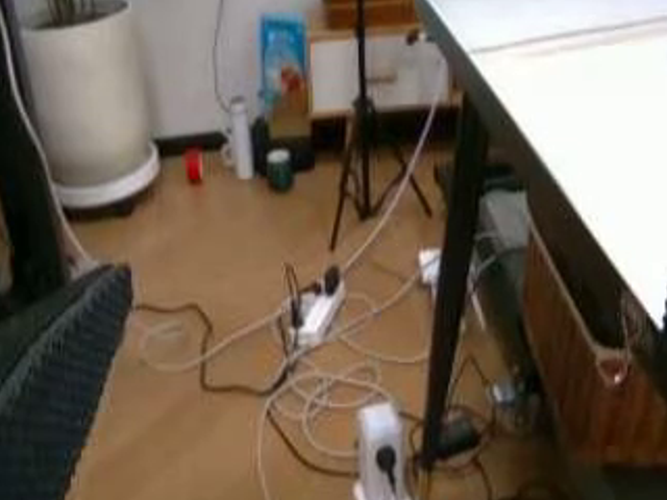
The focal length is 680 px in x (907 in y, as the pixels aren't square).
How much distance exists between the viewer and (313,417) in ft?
5.010

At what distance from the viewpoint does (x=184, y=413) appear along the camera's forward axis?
61.79 inches

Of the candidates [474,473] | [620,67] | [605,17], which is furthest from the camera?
[474,473]

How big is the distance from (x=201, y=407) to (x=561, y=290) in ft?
2.759

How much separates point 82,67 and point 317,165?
34.27 inches

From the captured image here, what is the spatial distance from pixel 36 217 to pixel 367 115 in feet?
3.209

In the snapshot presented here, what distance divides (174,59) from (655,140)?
7.926 ft

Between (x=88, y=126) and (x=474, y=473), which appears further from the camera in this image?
(x=88, y=126)

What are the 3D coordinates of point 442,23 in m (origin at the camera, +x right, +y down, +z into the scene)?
(0.114, -0.173, 0.694)

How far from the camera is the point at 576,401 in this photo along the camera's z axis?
3.772 feet

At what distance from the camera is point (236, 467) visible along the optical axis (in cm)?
142.4

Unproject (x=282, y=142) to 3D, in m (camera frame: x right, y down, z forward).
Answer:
(-0.179, -0.295, 2.491)

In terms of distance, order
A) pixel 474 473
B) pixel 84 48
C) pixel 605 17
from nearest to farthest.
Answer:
pixel 605 17 → pixel 474 473 → pixel 84 48

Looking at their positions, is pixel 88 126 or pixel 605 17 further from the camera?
pixel 88 126

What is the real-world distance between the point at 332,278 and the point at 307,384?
0.957 ft

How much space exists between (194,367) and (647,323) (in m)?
1.486

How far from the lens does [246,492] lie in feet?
4.487

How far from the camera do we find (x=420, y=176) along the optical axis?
2.412 meters

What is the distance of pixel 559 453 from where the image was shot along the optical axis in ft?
4.534

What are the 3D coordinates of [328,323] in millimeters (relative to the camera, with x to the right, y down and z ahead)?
(-8, 146, 1787)

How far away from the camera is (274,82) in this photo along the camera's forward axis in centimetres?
251.2

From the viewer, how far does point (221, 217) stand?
2.317 metres
